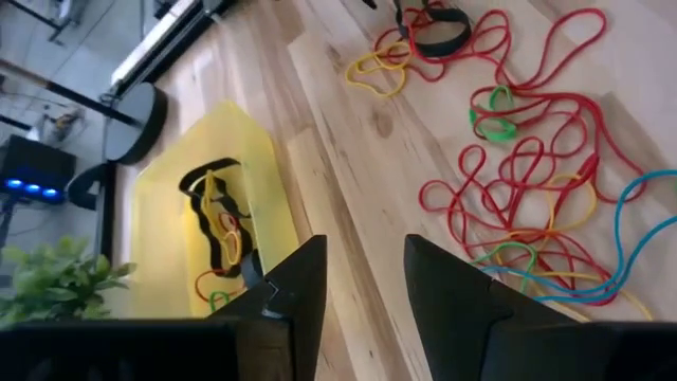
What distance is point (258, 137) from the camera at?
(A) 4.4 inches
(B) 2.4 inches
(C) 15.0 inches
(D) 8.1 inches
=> C
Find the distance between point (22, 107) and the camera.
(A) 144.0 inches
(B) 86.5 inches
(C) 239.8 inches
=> A
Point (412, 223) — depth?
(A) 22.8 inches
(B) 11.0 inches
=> B
